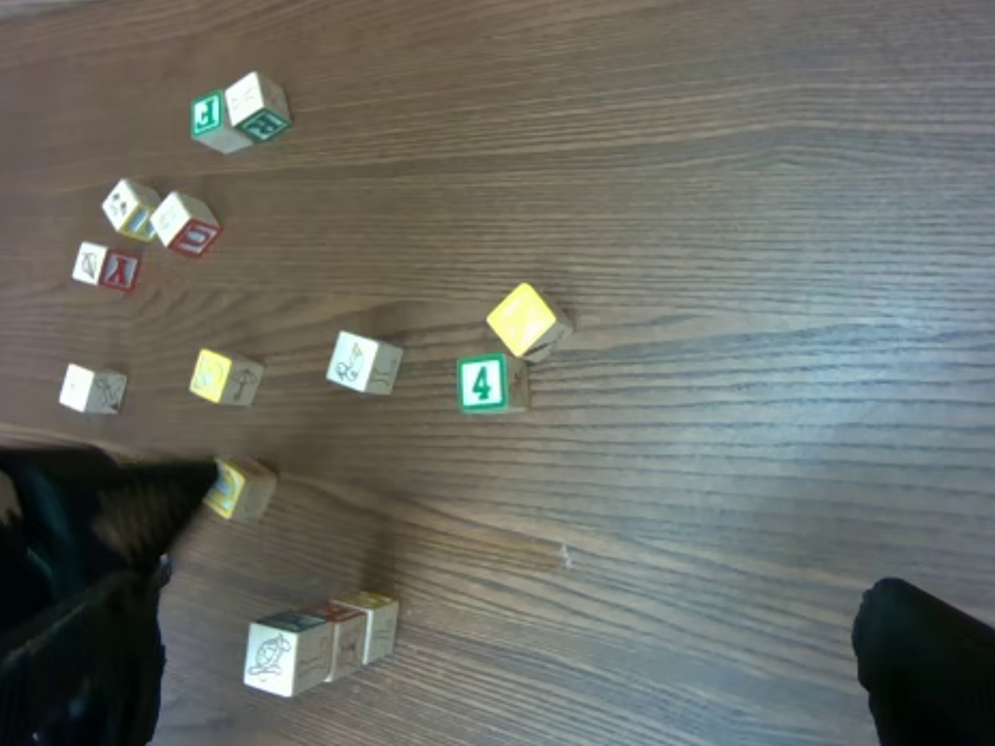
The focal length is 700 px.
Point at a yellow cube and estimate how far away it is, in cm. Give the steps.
Pixel: (528, 324)
Endpoints: (507, 345), (550, 303)
Span in the image = sqrt((550 - 507)^2 + (345 - 303)^2) = 60 px
Real span: about 3.2 cm
Depth = focal length * real span / span in the image = 700 * 3.2 / 60 = 37.3 cm
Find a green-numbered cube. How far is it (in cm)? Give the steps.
Pixel: (492, 374)
Endpoints: (493, 354), (493, 412)
Span in the image = 412 - 354 = 58 px
Real span: about 3.1 cm
Depth = focal length * real span / span in the image = 700 * 3.1 / 58 = 37.4 cm
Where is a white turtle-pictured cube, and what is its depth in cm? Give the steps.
Pixel: (363, 369)
Endpoints: (332, 354), (395, 375)
Span in the image = sqrt((395 - 332)^2 + (375 - 354)^2) = 66 px
Real span: about 3.9 cm
Depth = focal length * real span / span in the image = 700 * 3.9 / 66 = 41.4 cm
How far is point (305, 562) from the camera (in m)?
0.445
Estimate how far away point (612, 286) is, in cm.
38.6
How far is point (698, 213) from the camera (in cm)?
37.2
